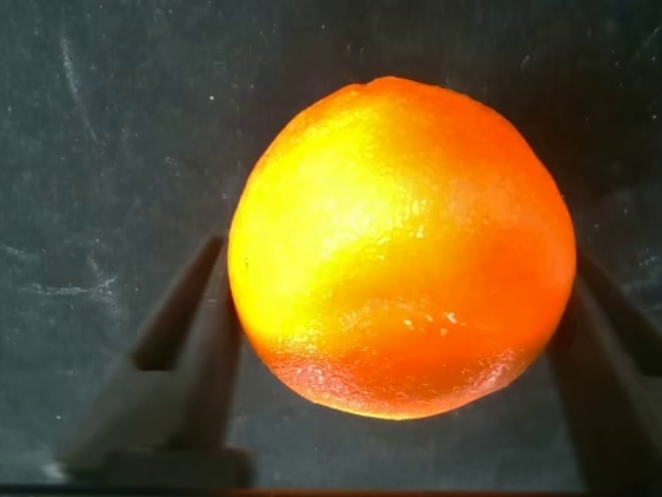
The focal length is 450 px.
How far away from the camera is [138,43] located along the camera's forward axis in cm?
10.4

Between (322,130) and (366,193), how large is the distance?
1.7 centimetres

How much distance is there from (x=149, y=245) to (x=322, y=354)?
75mm

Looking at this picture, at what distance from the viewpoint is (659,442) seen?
0.065 m

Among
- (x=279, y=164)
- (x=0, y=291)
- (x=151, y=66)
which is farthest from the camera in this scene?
(x=0, y=291)

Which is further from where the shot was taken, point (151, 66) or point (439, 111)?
point (151, 66)

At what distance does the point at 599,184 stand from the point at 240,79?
0.322 ft

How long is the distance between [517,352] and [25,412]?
0.187 metres

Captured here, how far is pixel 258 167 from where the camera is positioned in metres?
0.093

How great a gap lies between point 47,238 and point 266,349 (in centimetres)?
8.5

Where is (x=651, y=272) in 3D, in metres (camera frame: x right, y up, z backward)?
(0.099, -0.007, -0.132)

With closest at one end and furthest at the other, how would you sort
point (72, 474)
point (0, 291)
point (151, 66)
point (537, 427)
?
point (72, 474) → point (151, 66) → point (0, 291) → point (537, 427)

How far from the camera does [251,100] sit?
11.0 centimetres

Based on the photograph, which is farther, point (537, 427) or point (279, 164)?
point (537, 427)

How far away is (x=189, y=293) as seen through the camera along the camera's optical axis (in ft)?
0.315

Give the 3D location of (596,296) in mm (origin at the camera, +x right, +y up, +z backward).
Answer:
(55, -10, -90)

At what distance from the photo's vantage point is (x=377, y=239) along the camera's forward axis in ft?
0.245

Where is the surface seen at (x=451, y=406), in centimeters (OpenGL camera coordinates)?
(2.6, -3.3, -9.3)

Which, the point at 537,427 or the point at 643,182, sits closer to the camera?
the point at 643,182

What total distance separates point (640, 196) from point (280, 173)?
10.2 cm

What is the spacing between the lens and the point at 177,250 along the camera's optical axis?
5.30 inches

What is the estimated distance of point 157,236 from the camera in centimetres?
13.2

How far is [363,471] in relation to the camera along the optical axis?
0.192 meters
